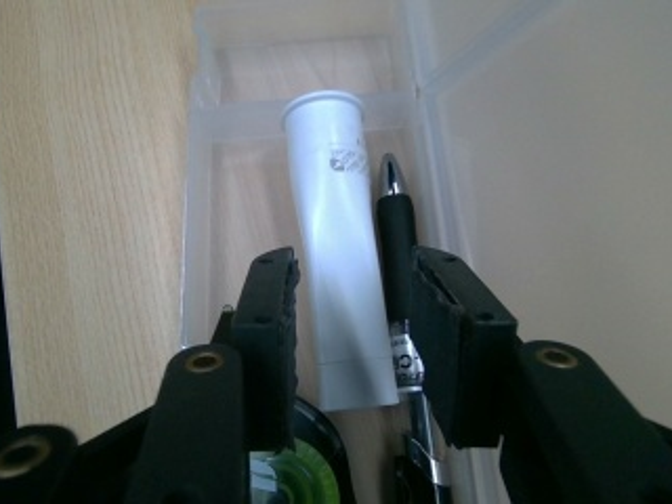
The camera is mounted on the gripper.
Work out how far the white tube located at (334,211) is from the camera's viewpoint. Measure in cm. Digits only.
11.6
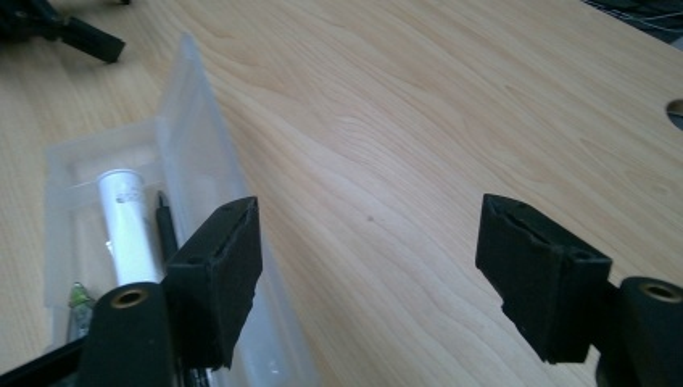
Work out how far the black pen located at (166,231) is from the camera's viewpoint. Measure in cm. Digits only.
21.3
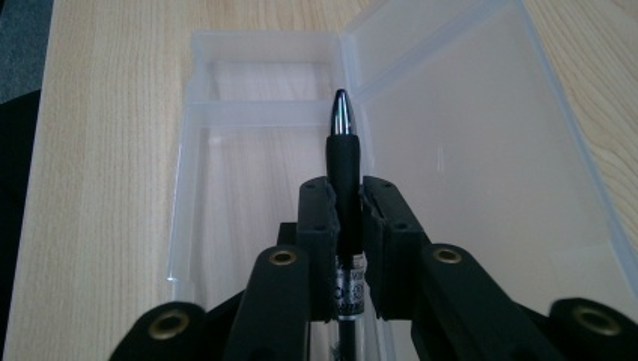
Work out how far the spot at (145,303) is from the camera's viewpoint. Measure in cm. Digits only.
12.6
